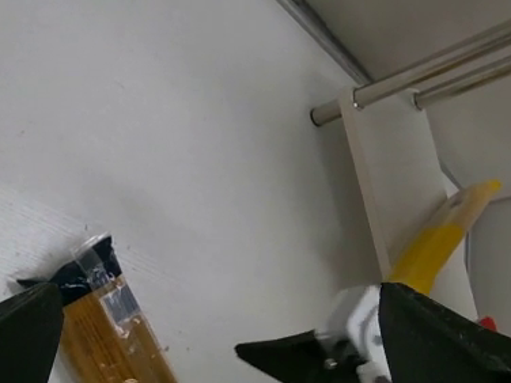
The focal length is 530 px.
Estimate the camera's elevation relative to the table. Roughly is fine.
0.40 m
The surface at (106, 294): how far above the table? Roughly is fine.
0.04 m
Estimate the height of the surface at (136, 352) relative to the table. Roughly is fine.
0.04 m
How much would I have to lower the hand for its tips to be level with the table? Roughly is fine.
0.29 m
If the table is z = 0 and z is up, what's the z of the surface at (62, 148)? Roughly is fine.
0.00 m
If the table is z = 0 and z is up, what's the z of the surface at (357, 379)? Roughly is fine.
0.24 m
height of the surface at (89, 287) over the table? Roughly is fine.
0.04 m
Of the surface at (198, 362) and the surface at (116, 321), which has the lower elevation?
the surface at (198, 362)
